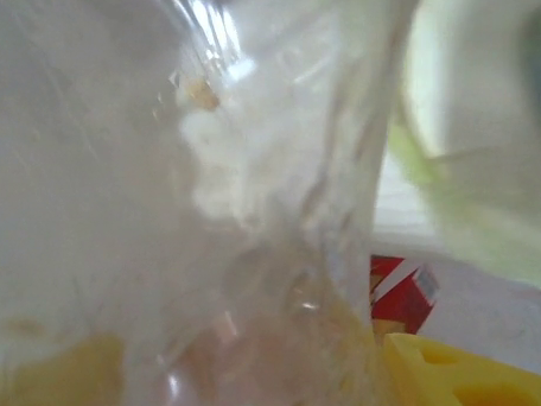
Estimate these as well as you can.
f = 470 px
(1) At what distance from the camera does the spot at (95, 394) appear, in centimetres? Answer in JSON.
Solution: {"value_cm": 6.9}
(2) I want to know how far the spot at (398, 298) is from the camera. Use centimetres. Answer in JSON.
Solution: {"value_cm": 39.2}
(3) In terms of distance from the camera, by what margin does the spot at (439, 309) exceed the spot at (89, 386), in centimetres? Answer in JSON.
Solution: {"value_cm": 46.5}
(4) Which is the more faraway one, the spot at (52, 382) or the spot at (528, 293)? Answer in JSON.
Solution: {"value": "spot at (528, 293)"}
(5) Say the depth of the spot at (489, 384). Use centimetres. Answer in JSON.
Solution: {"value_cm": 7.3}
(6) Please give distance of the spot at (52, 382) from the spot at (528, 293). Use centimetres. Answer in JSON.
Solution: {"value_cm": 72.4}
